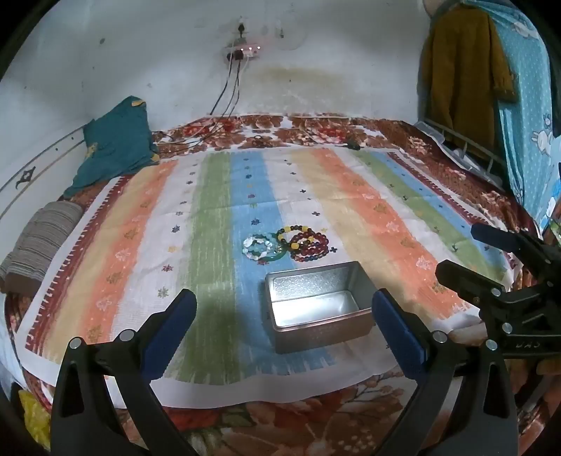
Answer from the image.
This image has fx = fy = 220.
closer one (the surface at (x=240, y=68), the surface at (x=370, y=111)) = surface at (x=240, y=68)
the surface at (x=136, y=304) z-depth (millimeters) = 293
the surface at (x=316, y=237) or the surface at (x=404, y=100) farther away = surface at (x=404, y=100)
